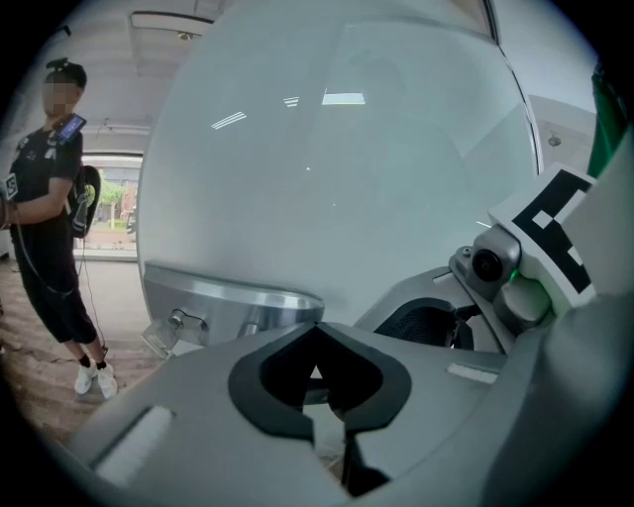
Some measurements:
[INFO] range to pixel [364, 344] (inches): 2.7
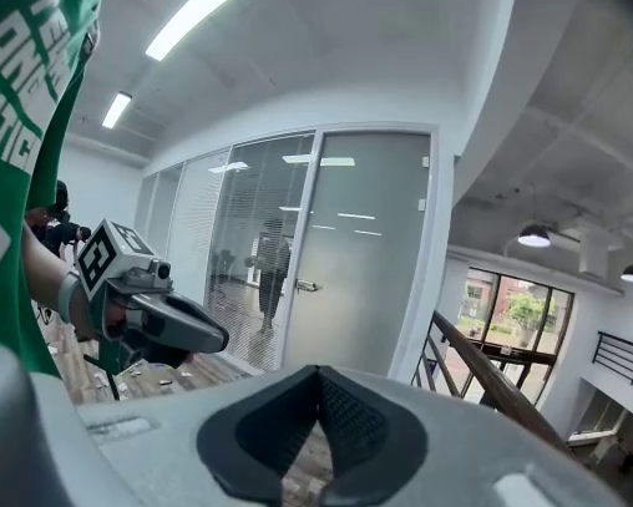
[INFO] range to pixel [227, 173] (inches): 77.2
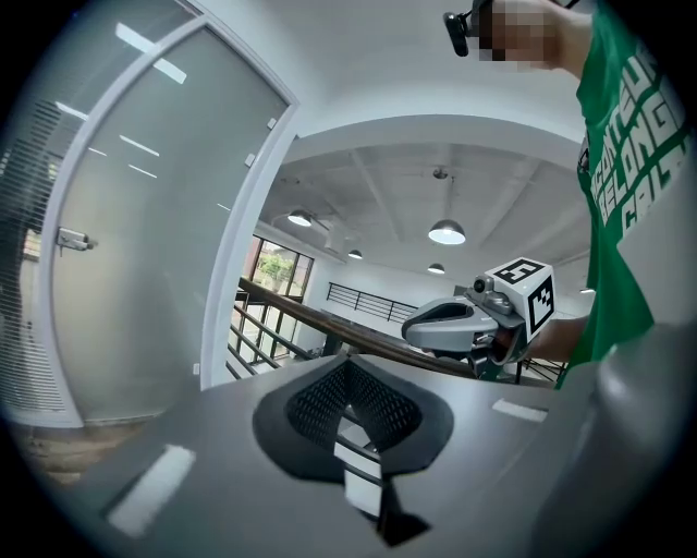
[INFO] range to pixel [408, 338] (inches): 6.8
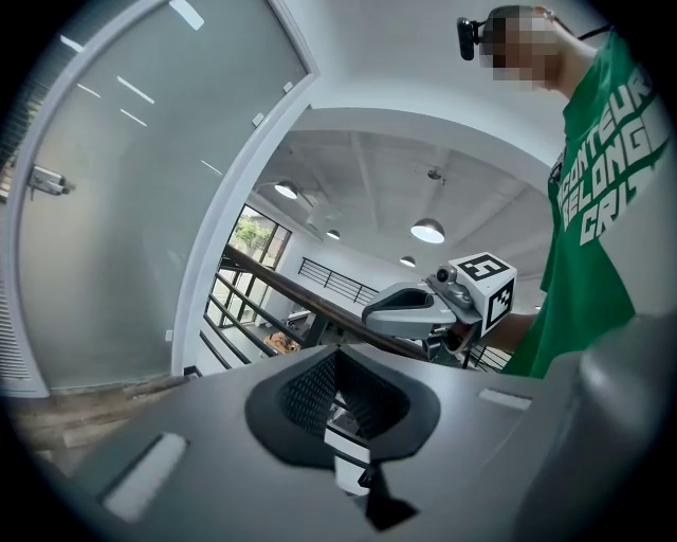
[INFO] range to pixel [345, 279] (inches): 263.0
